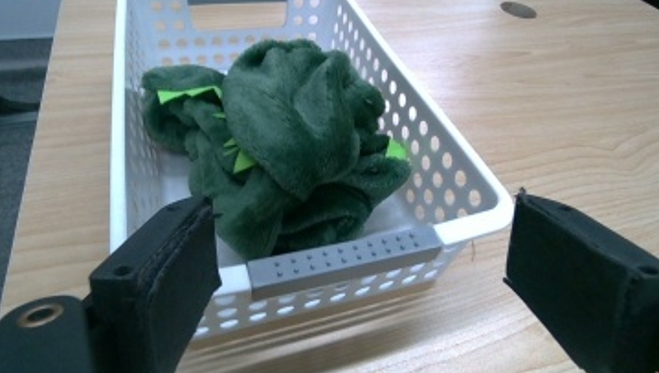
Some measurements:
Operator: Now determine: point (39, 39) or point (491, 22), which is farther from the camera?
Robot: point (39, 39)
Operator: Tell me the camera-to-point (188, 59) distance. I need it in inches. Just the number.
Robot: 13.2
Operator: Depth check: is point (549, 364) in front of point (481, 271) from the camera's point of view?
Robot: yes
